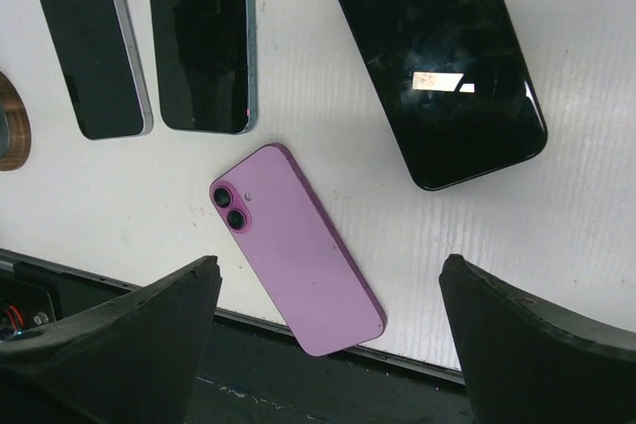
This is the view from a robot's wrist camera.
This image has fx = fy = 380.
Want the dark phone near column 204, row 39 farther from the image centre? Push it from which side, right or left? right
Which side edge of the image, left or right, would the dark phone reach if pushed sideways along the longest route out? right
